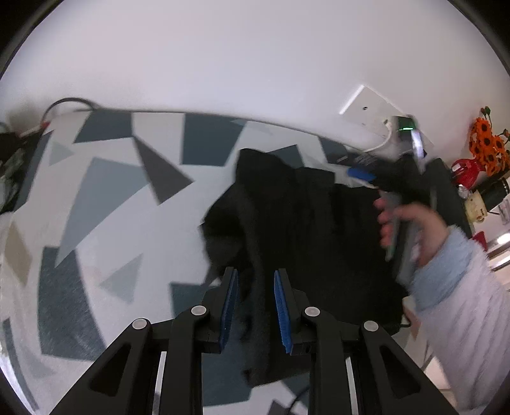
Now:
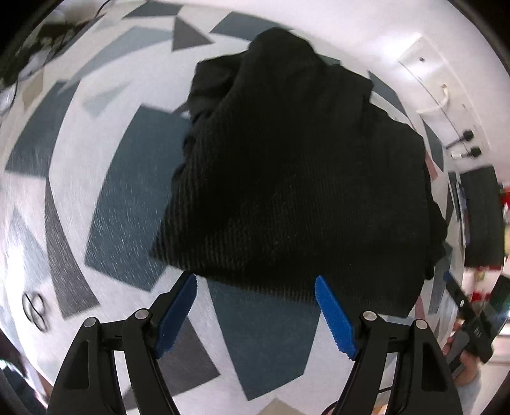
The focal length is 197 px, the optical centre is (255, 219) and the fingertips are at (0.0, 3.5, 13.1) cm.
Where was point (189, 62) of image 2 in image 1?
[186, 219]
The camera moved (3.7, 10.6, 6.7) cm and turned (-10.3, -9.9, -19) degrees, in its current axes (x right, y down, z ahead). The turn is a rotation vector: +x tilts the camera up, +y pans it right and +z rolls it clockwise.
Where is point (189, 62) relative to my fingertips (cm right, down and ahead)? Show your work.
Same point in image 1: (186, 219)
Lens distortion: too large to triangulate
Depth by eye ≈ 14.8 cm
Right of the camera ≈ -6.9 cm
Down from the camera ≈ -16.3 cm
Offset = (right, down, depth) - fingertips = (-6.9, -16.3, 14.8) - (0.0, 3.5, 13.1) = (-6.9, -19.8, 1.7) cm
Between the fingers? no
